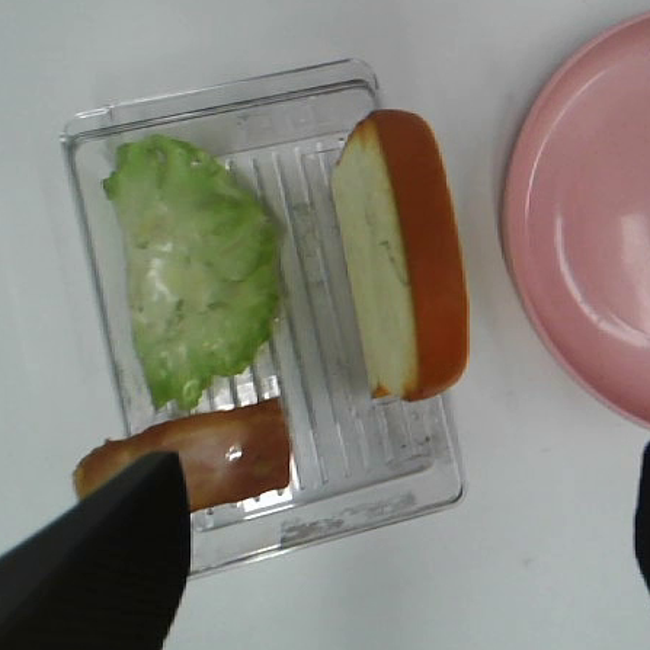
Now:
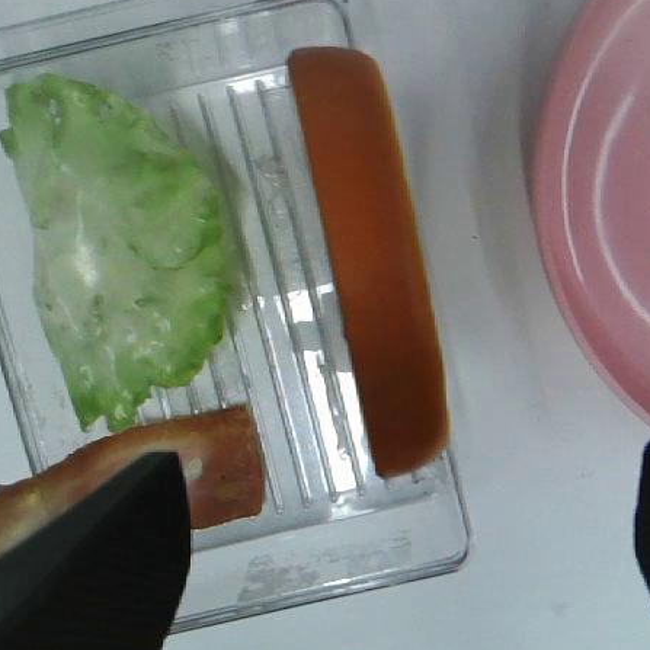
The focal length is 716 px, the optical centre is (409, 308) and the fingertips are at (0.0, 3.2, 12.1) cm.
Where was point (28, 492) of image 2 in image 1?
[123, 449]
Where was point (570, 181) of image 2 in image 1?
[531, 221]
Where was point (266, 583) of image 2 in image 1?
[301, 531]
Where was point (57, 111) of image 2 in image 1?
[163, 161]
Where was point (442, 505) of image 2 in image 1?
[438, 471]
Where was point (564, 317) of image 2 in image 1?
[531, 321]
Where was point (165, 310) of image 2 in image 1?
[228, 313]
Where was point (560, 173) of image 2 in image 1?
[524, 215]
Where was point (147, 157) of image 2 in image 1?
[222, 198]
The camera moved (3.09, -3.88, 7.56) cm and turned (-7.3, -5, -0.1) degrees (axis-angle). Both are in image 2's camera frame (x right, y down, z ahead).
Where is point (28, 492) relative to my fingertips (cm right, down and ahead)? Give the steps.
In image 1: (123, 449)
Lens distortion: small
Corrected for the turn = (123, 449) rotated by (7.3, 5, 0.1) degrees = (197, 353)
Shift in x = 197 - 28 = 169 px
Pixels from centre = 197 - 409 = -212 px
Depth = (focal length · move right - pixels from centre · move ahead) / shift = (716 · 3.09 - (-212) · 7.56) / 169 = (2212.44 - (-1602.72)) / 169 = 3815.16 / 169 = 22.6 cm
Right of the camera ≈ -11.9 cm
Down from the camera ≈ 5.7 cm
From the fingertips = (right, down, depth) - fingertips = (-11.9, 5.7, 22.6) - (0.0, 3.2, 12.1) = (-11.9, 2.5, 10.5) cm
Would closing now pinch that exact spot? no
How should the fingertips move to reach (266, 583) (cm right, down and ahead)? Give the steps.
In image 1: (301, 531)
Lens distortion: small
Corrected for the turn = (301, 531) rotated by (7.3, 5, 0.1) degrees = (366, 433)
Shift in y = 433 - 583 = -150 px
Pixels from centre = 433 - 308 = 125 px
Depth = (focal length · move down - pixels from centre · move ahead) / shift = (716 · (-3.88) - 125 · 7.56) / (-150) = (-2778.08 - 945) / (-150) = -3723.08 / (-150) = 24.8 cm
Right of the camera = (x - centre x) · depth / focal length = (266 - 409) · 24.8 / 716 = -5.0 cm
Down from the camera = (y - centre y) · depth / focal length = (583 - 308) · 24.8 / 716 = 9.5 cm
From the fingertips = (right, down, depth) - fingertips = (-5.0, 9.5, 24.8) - (0.0, 3.2, 12.1) = (-5.0, 6.3, 12.7) cm
Would closing now pinch that exact spot? no
